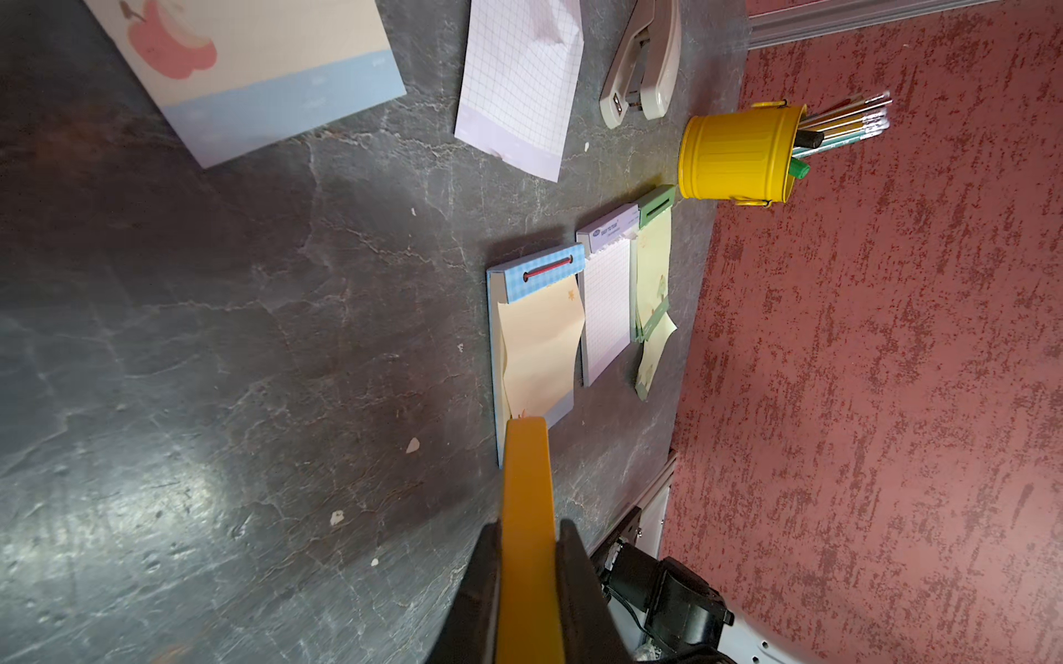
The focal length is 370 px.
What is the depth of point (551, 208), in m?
0.276
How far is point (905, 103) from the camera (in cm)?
54.4
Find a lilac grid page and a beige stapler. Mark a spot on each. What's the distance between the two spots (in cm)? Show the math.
Lilac grid page: at (526, 35), depth ≈ 21.3 cm
Beige stapler: at (655, 31), depth ≈ 29.1 cm
Gap in the image plane ≈ 11.7 cm
Depth gap = 29.1 - 21.3 = 7.8 cm
Distance = √(gap in the image plane² + depth gap²) = √(11.7² + 7.8²) = 14.1 cm
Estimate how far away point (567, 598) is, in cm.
6.8
